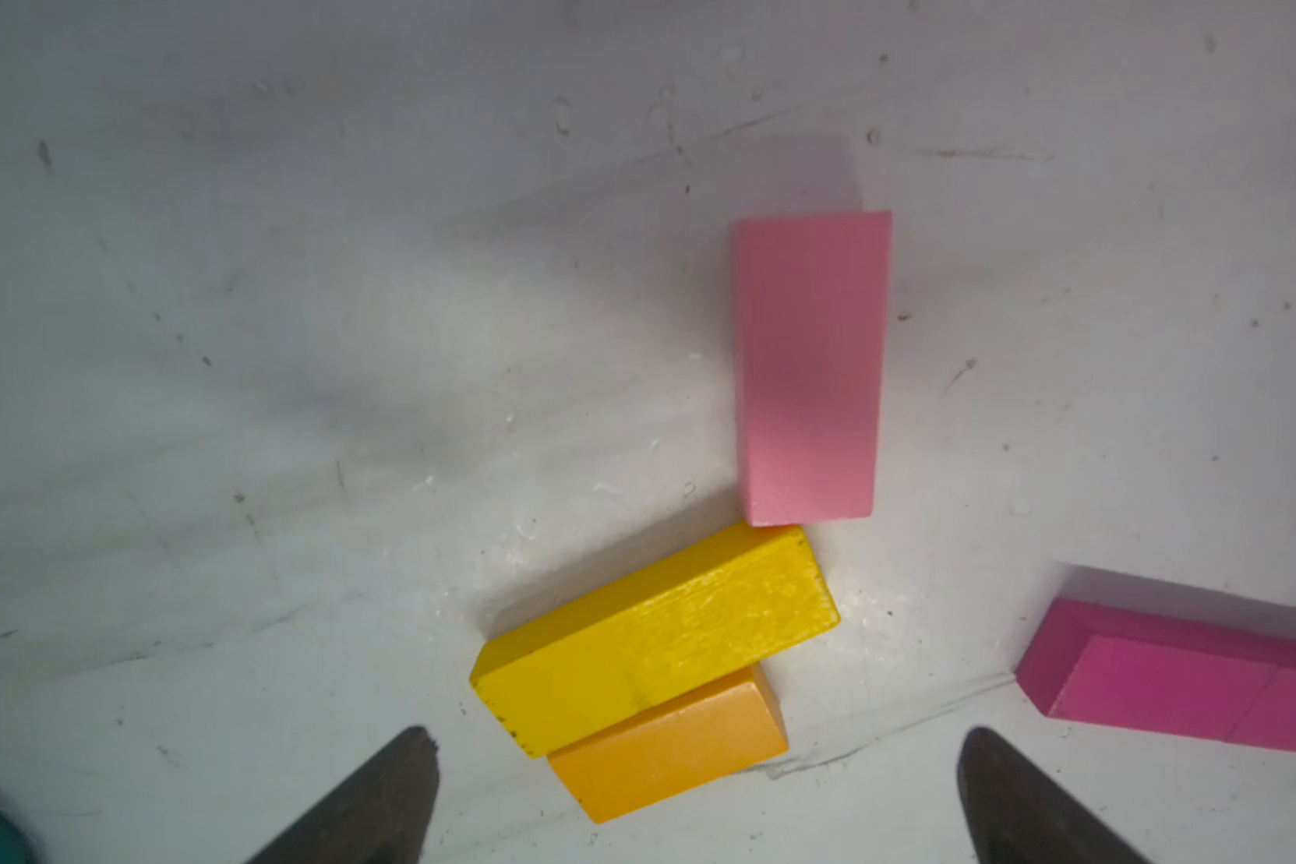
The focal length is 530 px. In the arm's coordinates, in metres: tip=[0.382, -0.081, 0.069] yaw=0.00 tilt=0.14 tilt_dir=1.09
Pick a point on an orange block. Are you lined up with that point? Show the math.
Orange block: at (713, 731)
Going straight down, the gripper lands at: (695, 627)
Gap right in the picture ≈ 0.004 m
Gap up in the picture ≈ -0.032 m
Picture right, in the arm's axes = (cos(yaw), sin(yaw)) = (cos(0.00), sin(0.00)) = (1.000, 0.000)
Picture up, in the arm's axes = (-sin(yaw), cos(yaw)) = (0.000, 1.000)
Move = gap right · picture right + gap up · picture up = 0.004 · (1.000, 0.000) + (-0.032) · (0.000, 1.000) = (0.004, -0.032) m
Goal = tip + move = (0.382, -0.081) + (0.004, -0.032) = (0.386, -0.113) m
Length of the move = √(0.004² + (-0.032)²) = 0.032 m
Lined up (within 0.02 m)? 0.032 ≥ 0.02, so no
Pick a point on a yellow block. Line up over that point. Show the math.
Yellow block: at (734, 598)
Going straight down, the gripper lands at: (695, 627)
Gap right in the picture ≈ 0.009 m
Gap up in the picture ≈ 0.008 m
Picture right, in the arm's axes = (cos(yaw), sin(yaw)) = (cos(0.00), sin(0.00)) = (1.000, 0.000)
Picture up, in the arm's axes = (-sin(yaw), cos(yaw)) = (0.000, 1.000)
Move = gap right · picture right + gap up · picture up = 0.009 · (1.000, 0.000) + 0.008 · (0.000, 1.000) = (0.009, 0.008) m
Goal = tip + move = (0.382, -0.081) + (0.009, 0.008) = (0.391, -0.073) m
Length of the move = √(0.009² + 0.008²) = 0.012 m
Already lined up (within 0.02 m)? 0.012 < 0.02, so yes
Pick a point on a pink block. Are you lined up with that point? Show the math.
Pink block: at (806, 264)
Going straight down, the gripper lands at: (695, 627)
Gap right in the picture ≈ 0.021 m
Gap up in the picture ≈ 0.079 m
Picture right, in the arm's axes = (cos(yaw), sin(yaw)) = (cos(0.00), sin(0.00)) = (1.000, 0.000)
Picture up, in the arm's axes = (-sin(yaw), cos(yaw)) = (0.000, 1.000)
Move = gap right · picture right + gap up · picture up = 0.021 · (1.000, 0.000) + 0.079 · (0.000, 1.000) = (0.021, 0.079) m
Goal = tip + move = (0.382, -0.081) + (0.021, 0.079) = (0.403, -0.002) m
Length of the move = √(0.021² + 0.079²) = 0.082 m
Lined up (within 0.02 m)? 0.082 ≥ 0.02, so no
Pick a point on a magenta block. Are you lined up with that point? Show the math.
Magenta block: at (1114, 667)
Going straight down, the gripper lands at: (695, 627)
Gap right in the picture ≈ 0.111 m
Gap up in the picture ≈ -0.016 m
Picture right, in the arm's axes = (cos(yaw), sin(yaw)) = (cos(0.00), sin(0.00)) = (1.000, 0.000)
Picture up, in the arm's axes = (-sin(yaw), cos(yaw)) = (0.000, 1.000)
Move = gap right · picture right + gap up · picture up = 0.111 · (1.000, 0.000) + (-0.016) · (0.000, 1.000) = (0.111, -0.016) m
Goal = tip + move = (0.382, -0.081) + (0.111, -0.016) = (0.493, -0.097) m
Length of the move = √(0.111² + (-0.016)²) = 0.112 m
Lined up (within 0.02 m)? 0.112 ≥ 0.02, so no
